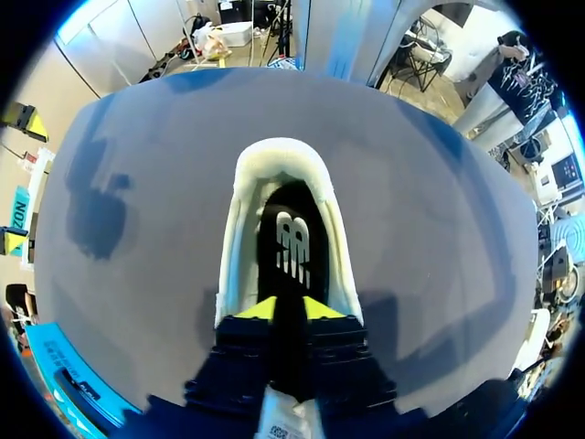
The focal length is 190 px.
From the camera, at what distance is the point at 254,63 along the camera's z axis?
1226 millimetres

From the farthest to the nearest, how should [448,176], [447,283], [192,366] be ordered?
[448,176]
[447,283]
[192,366]

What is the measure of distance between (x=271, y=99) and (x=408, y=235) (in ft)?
0.829

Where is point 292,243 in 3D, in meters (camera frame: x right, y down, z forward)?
(0.001, 0.014, 0.136)

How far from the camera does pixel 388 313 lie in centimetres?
18.0

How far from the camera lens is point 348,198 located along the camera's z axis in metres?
0.204

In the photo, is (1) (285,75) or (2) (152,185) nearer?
(2) (152,185)

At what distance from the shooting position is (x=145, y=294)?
17.7cm

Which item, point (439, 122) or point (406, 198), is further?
point (439, 122)

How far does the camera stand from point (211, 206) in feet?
0.655

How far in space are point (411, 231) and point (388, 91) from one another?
65.02 inches

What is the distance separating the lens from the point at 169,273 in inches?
7.25

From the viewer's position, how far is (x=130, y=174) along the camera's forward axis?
8.15 inches

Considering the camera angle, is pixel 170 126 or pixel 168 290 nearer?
pixel 168 290

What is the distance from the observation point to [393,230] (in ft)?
0.650

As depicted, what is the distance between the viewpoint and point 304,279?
13.5 centimetres

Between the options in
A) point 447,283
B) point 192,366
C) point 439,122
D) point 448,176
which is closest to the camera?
point 192,366

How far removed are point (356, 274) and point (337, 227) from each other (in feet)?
0.350

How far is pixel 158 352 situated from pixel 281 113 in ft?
1.160

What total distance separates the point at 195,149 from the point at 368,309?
0.921ft

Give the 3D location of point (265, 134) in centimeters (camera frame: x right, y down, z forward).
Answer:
(-3.1, -10.9, 21.8)

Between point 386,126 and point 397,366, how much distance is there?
1.060 ft

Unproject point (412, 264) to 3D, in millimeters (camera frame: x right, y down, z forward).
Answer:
(143, 48, 191)
